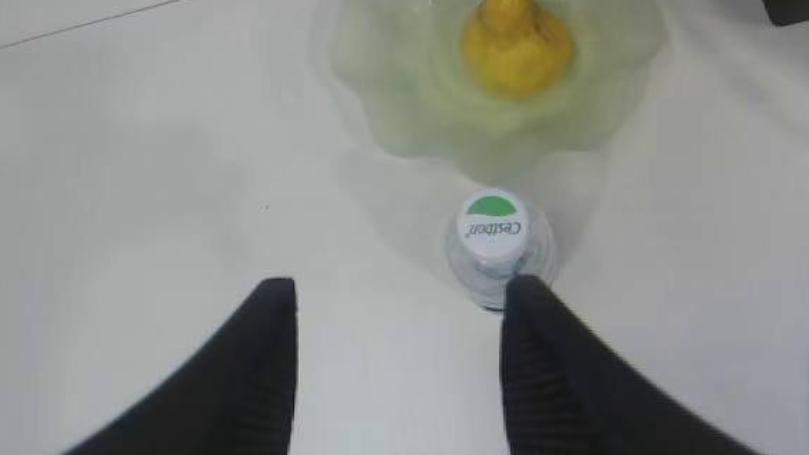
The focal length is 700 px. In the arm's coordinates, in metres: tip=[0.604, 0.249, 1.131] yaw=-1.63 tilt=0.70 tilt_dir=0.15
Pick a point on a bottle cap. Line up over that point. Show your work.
Bottle cap: at (494, 225)
Spot straight below the gripper: (482, 361)
Error right in the picture ≈ 0.014 m
Error up in the picture ≈ 0.054 m
Picture right, in the arm's axes = (cos(yaw), sin(yaw)) = (cos(-1.63), sin(-1.63)) = (-0.059, -0.998)
Picture up, in the arm's axes = (-sin(yaw), cos(yaw)) = (0.998, -0.059)
Move = error right × picture right + error up × picture up = 0.014 × (-0.059, -0.998) + 0.054 × (0.998, -0.059) = (0.053, -0.017) m
Goal = tip + move = (0.604, 0.249) + (0.053, -0.017) = (0.657, 0.232) m
Length of the move = √(0.053² + (-0.017)²) = 0.056 m
Lined up before the move (within 0.02 m)? 0.056 ≥ 0.02, so no
